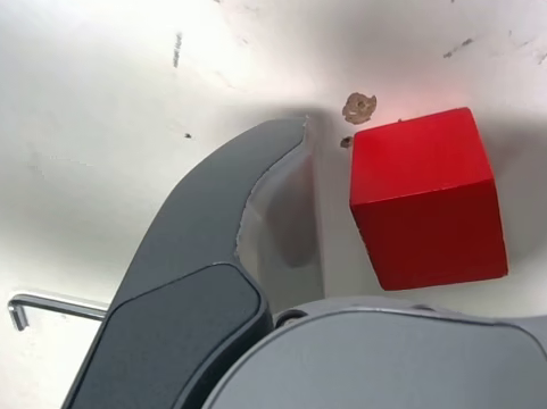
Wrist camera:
Query: I'd like to know the width of the red cube.
a: 3.9 centimeters
b: 2.2 centimeters
Result: a
